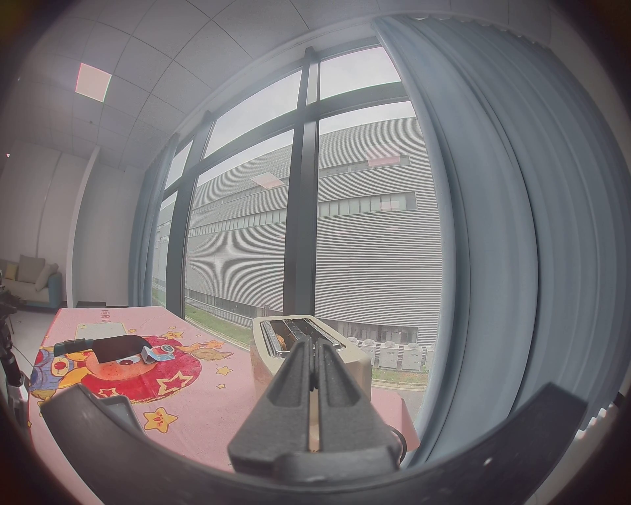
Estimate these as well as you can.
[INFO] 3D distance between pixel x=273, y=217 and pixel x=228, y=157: 907 millimetres
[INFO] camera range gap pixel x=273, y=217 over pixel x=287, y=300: 217 millimetres
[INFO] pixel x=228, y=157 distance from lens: 1293 millimetres
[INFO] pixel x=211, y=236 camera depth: 1229 millimetres
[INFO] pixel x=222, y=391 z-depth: 255 millimetres
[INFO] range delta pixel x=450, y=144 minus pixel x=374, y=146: -366 millimetres
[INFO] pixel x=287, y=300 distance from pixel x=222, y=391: 475 millimetres
